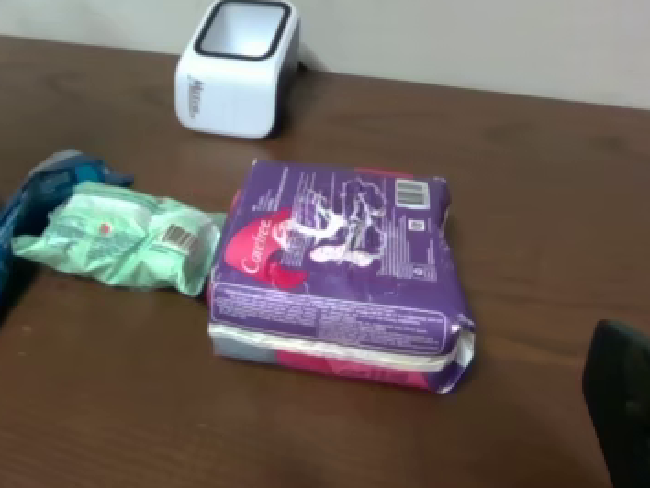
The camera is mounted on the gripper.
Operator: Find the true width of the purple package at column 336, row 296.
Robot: Close to 115mm.
